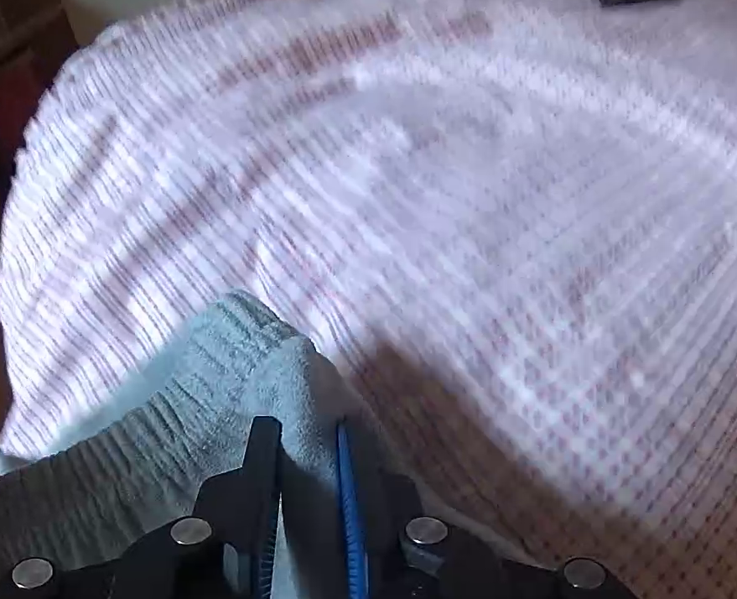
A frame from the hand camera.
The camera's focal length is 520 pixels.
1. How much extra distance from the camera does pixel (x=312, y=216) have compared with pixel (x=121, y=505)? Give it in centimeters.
Around 10cm, I think.
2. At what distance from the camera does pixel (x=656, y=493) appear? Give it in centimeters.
The depth is 14cm.
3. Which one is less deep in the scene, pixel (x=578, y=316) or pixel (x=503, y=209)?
Going with pixel (x=578, y=316).
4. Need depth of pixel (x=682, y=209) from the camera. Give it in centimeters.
Close to 22cm.
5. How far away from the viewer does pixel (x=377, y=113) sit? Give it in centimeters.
Roughly 26cm from the viewpoint.
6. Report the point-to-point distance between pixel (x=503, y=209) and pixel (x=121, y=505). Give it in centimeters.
About 19cm apart.
